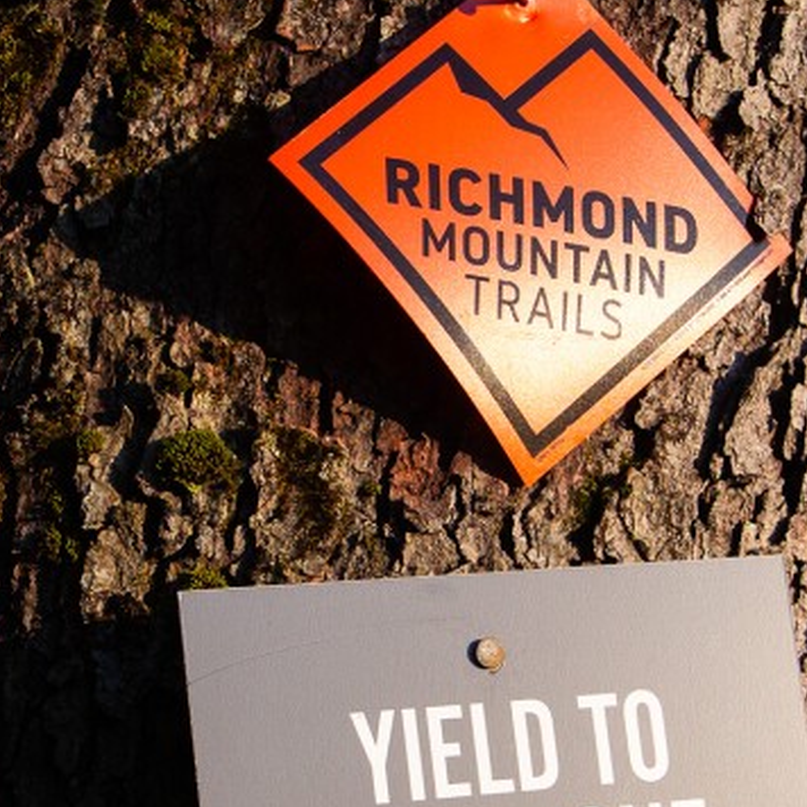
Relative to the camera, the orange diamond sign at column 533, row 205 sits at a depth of 84.0 centimetres.
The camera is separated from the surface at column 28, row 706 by 78.7 centimetres.
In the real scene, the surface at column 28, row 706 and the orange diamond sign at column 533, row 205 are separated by 22.4 centimetres, point to point.
